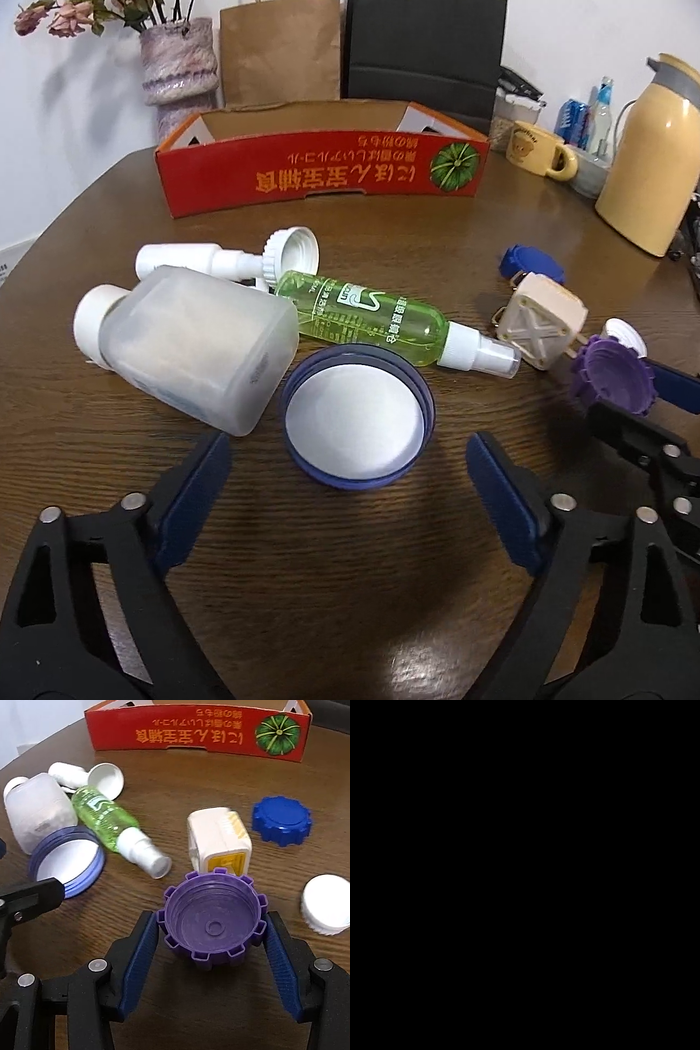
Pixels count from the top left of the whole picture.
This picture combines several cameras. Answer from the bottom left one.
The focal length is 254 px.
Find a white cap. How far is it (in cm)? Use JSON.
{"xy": [330, 904], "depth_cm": 14.3}
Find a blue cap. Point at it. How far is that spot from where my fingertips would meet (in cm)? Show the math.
Where the fingertips would meet: pixel (212, 919), depth ≈ 12.9 cm
Blue cap: pixel (281, 820), depth ≈ 19.8 cm
Forward = object depth - fingertip depth = 19.8 - 12.9 = 6.9 cm
Right of the fingertips ≈ 5.6 cm
Down from the fingertips ≈ -6.0 cm
Distance = sqrt(forward^2 + right^2 + down^2) = sqrt(6.9^2 + 5.6^2 + (-6.0)^2) = 10.7 cm
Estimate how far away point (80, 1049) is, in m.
0.040
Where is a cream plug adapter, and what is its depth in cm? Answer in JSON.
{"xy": [219, 838], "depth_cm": 15.1}
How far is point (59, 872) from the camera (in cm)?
17.8
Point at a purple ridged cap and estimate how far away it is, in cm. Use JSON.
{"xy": [212, 921], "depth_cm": 12.5}
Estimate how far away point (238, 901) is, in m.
0.129
